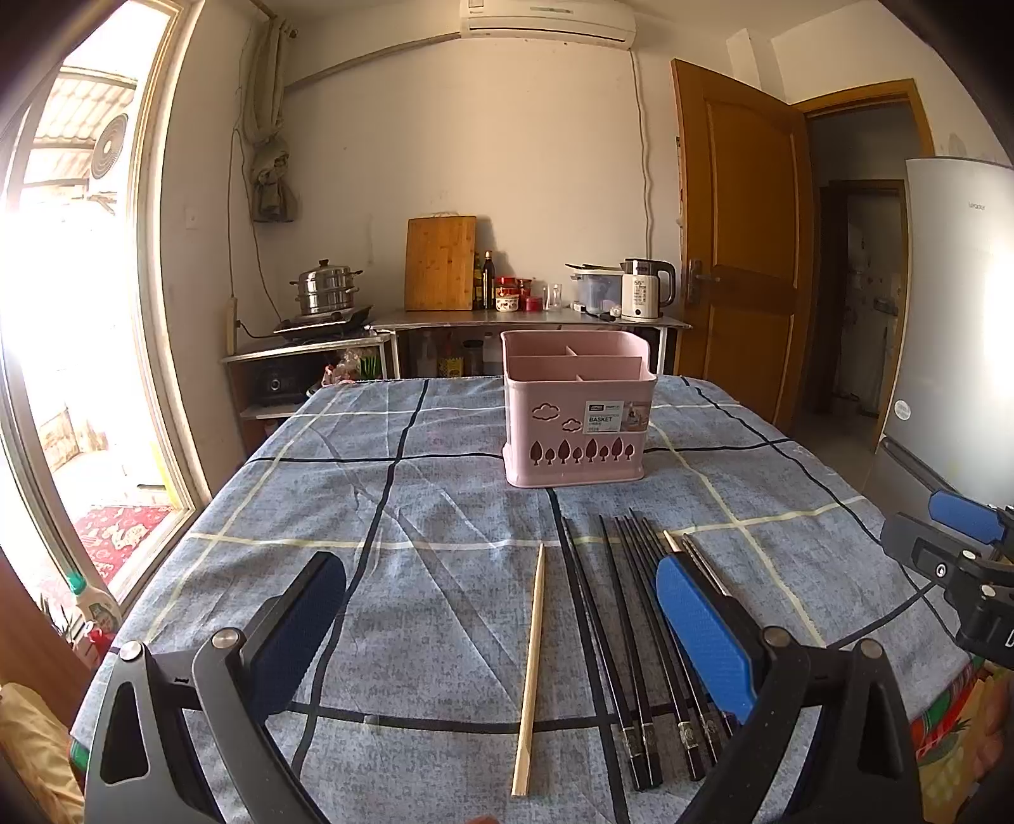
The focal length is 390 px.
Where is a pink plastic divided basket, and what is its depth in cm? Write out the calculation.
Location: (578, 390)
Edges: (506, 409), (650, 407)
Apparent size = sqrt((650 - 506)^2 + (409 - 407)^2) = 144 px
True size: about 14.2 cm
Depth = focal length * true size / apparent size = 390 * 14.2 / 144 = 38.5 cm
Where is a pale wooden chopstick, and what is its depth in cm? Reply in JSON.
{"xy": [523, 762], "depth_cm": 14.6}
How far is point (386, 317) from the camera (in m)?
1.477
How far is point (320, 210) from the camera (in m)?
1.453
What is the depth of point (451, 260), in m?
1.559
